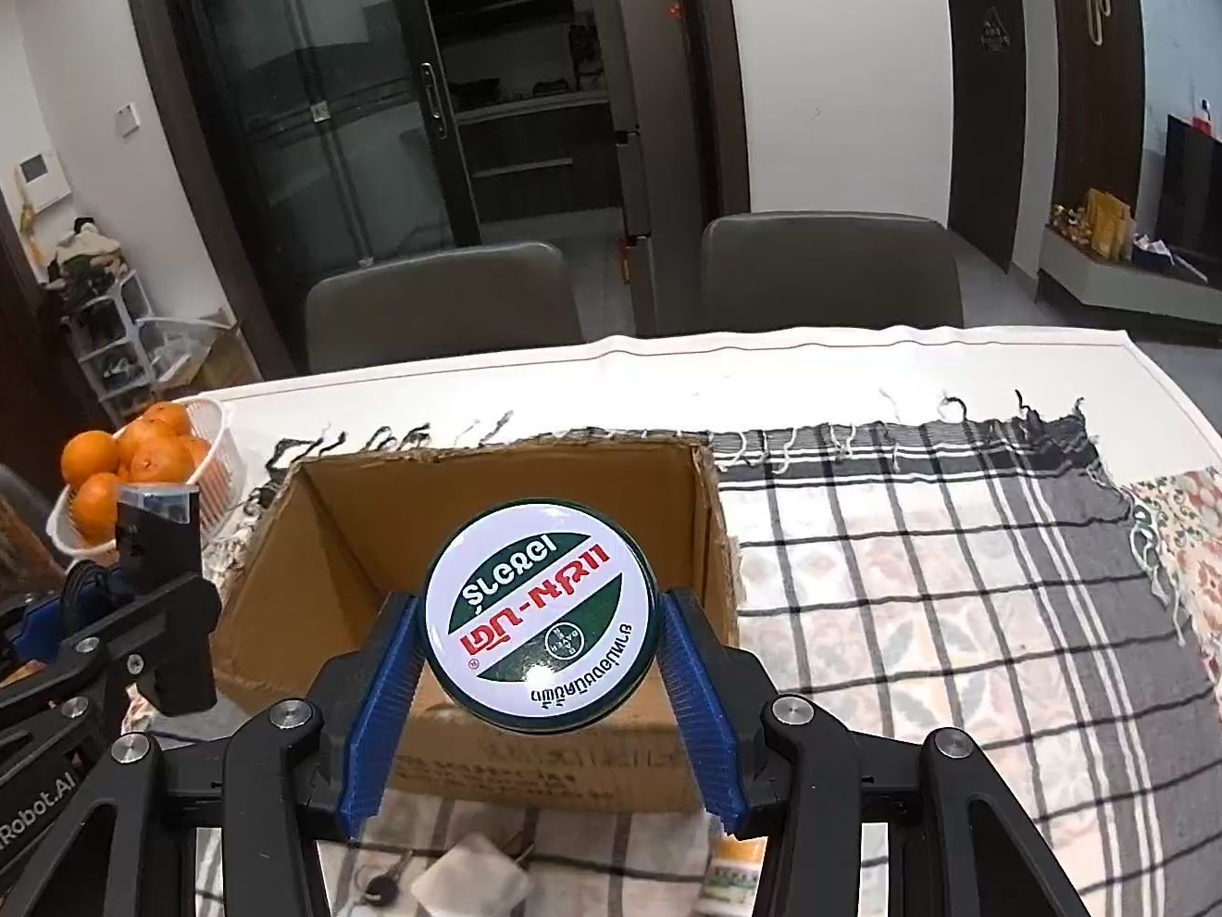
**Question:** Give me the range from the camera to the round tin at pixel (538, 620). No need to be exact. Say it as you would aloud.
**Answer:** Ten centimetres

**Question:** What's the round tin at pixel (538, 620)'s width? No need to be exact. Say it as you would aloud.
**Answer:** Four centimetres

**Question:** What distance separates the checked tablecloth at pixel (945, 652) from the orange lid at pixel (741, 849)? No need to be exact. Say it as you would aloud.
**Answer:** Twenty centimetres

**Question:** Which is the far one, the checked tablecloth at pixel (945, 652) or the orange lid at pixel (741, 849)?
**Answer:** The checked tablecloth

